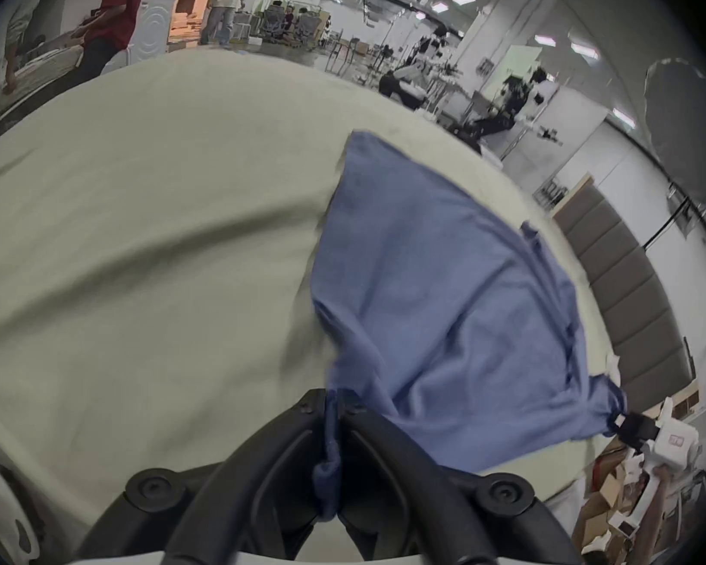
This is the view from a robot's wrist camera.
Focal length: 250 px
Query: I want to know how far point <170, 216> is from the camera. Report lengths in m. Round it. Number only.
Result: 0.14
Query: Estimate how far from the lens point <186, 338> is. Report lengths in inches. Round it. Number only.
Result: 4
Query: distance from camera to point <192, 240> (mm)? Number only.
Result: 136
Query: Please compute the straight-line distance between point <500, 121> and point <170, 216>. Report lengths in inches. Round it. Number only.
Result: 115
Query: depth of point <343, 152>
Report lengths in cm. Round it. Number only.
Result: 29
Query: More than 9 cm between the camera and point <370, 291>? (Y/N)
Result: Y
